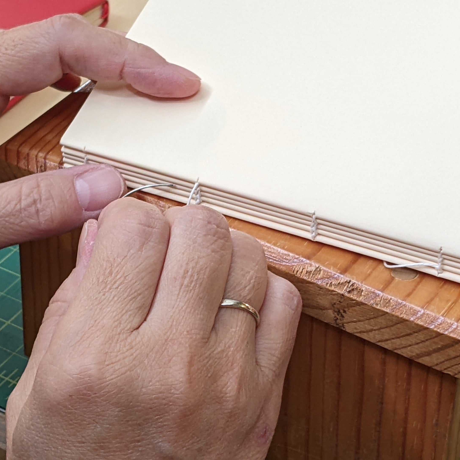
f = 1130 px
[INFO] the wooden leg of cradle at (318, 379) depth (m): 0.434
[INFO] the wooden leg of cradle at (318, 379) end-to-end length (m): 0.180
